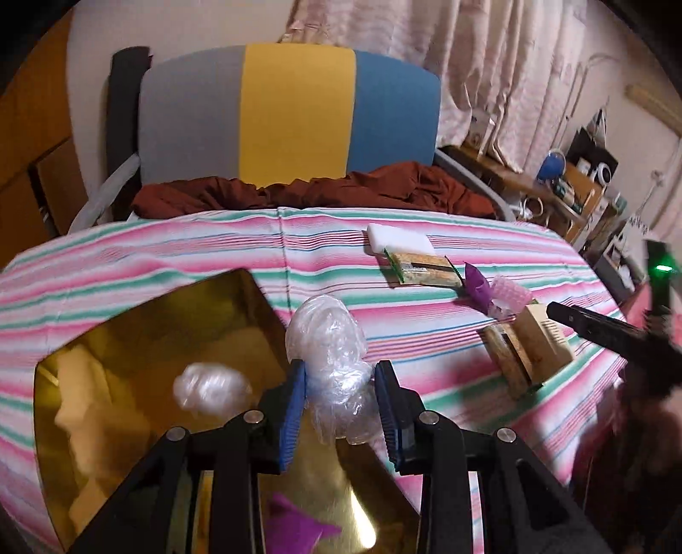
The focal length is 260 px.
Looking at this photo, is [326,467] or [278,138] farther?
[278,138]

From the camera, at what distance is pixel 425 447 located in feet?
0.22

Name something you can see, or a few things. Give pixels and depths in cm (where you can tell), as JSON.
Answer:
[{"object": "brown packet", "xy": [529, 354], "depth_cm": 26.8}, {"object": "pink bubbly wrapper", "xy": [510, 294], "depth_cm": 31.8}, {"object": "rust-red cloth", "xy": [316, 189], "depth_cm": 42.3}, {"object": "shiny gold square tin", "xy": [141, 337], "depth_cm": 20.9}, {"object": "white foam block", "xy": [399, 240], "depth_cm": 36.4}, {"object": "purple scrap", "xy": [299, 524]}]

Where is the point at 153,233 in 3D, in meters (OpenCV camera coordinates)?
(-0.289, -0.100, 0.325)

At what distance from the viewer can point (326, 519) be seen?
150mm

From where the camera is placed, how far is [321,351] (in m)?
0.11

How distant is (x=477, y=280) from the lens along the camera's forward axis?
0.32m

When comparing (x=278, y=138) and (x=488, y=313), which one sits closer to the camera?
(x=488, y=313)

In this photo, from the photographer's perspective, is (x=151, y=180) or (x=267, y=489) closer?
(x=267, y=489)

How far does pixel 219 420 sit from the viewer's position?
19.1cm

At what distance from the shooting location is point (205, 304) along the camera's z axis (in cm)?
23.8

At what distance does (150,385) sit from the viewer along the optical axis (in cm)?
19.4

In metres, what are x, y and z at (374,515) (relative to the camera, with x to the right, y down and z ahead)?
(0.028, 0.173, 0.155)

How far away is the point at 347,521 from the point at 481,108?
1.52 m

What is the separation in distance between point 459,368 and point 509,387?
74mm

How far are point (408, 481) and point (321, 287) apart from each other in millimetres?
230

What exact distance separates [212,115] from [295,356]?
0.89 metres

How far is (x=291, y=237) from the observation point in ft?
1.19
